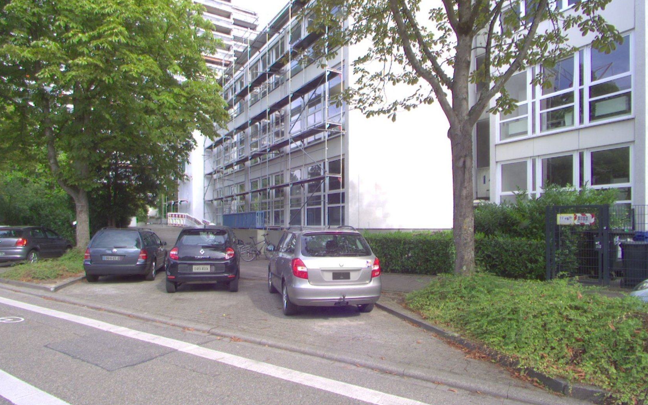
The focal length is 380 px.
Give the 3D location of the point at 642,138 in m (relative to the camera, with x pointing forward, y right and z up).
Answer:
(13.24, 10.66, 2.06)

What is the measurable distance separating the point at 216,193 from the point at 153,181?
1083cm

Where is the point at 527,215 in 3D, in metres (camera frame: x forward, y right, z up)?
(10.79, 5.65, -0.35)

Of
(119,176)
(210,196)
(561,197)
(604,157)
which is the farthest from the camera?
(210,196)

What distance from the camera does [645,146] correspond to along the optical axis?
13164mm

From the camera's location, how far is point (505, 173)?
17.9 m

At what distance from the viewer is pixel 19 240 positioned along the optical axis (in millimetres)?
13481

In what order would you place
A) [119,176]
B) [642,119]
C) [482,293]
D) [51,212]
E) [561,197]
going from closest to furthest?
[482,293] < [561,197] < [642,119] < [119,176] < [51,212]

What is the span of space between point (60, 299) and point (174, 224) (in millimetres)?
22347

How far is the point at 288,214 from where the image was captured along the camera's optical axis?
20.0 meters

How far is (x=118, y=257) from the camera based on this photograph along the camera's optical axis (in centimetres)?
978

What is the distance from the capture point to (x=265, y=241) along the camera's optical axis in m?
16.7

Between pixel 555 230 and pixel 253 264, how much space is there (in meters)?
10.3

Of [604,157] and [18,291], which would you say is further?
[604,157]

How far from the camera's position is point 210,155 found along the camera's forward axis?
30845 millimetres

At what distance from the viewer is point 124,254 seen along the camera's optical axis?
9848 mm

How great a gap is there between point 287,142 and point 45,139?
1048cm

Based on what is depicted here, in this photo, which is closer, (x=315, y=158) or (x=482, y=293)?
(x=482, y=293)

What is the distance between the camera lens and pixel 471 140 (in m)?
6.93

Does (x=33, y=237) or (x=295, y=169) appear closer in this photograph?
(x=33, y=237)

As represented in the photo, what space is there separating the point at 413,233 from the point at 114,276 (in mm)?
10035

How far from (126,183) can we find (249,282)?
573 inches

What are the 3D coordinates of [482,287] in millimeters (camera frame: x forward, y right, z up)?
(6289, 2590, -1343)
